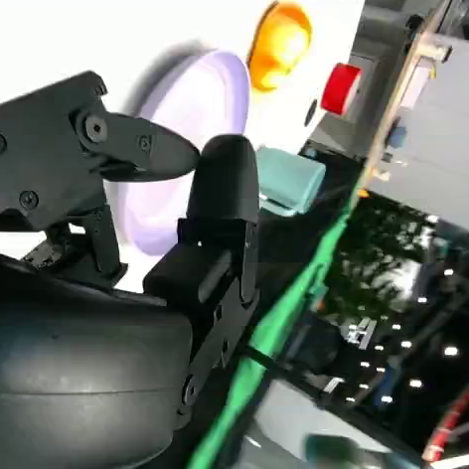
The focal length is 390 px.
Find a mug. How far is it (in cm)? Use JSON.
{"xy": [290, 186], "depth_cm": 55.0}
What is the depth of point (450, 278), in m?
3.784
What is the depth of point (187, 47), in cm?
31.2
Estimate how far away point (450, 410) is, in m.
3.759
